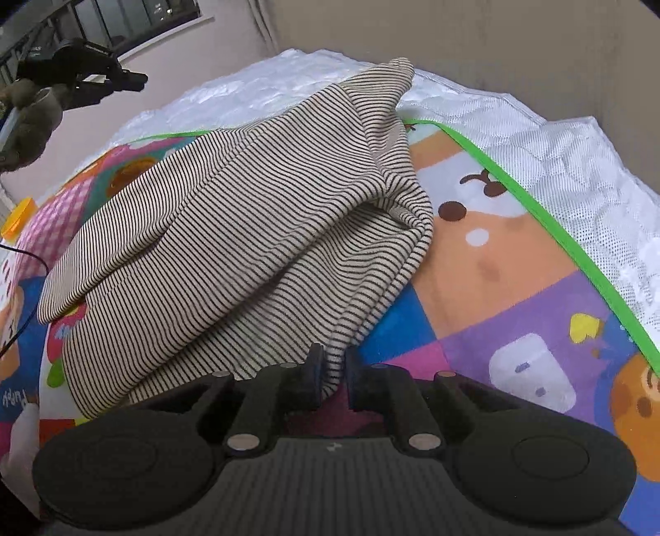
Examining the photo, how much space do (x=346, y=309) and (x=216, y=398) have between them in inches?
3.31

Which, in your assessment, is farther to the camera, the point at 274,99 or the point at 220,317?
the point at 274,99

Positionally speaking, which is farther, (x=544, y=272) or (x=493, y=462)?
(x=544, y=272)

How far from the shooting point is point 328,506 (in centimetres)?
4.0

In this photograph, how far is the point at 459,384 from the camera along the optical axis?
0.08 meters

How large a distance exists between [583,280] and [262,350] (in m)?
0.20

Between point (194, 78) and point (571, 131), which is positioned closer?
point (571, 131)

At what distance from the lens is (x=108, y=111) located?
3.749ft

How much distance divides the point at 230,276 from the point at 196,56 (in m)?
1.70

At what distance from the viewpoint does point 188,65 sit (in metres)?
1.23

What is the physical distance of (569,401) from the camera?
0.12 meters

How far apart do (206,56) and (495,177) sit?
1702 mm

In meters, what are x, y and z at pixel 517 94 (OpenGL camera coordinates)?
(0.240, 0.238, -0.299)

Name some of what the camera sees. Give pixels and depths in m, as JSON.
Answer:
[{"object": "white cover", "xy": [536, 144], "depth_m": 0.240}, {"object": "striped garment", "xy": [248, 231], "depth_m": 0.185}, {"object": "mat", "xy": [516, 289], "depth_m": 0.165}]

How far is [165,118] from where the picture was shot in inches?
21.56

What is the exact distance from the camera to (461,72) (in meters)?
0.35

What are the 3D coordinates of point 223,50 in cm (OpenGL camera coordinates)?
(-59.1, 122.4, -126.2)

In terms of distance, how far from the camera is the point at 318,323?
0.487 feet
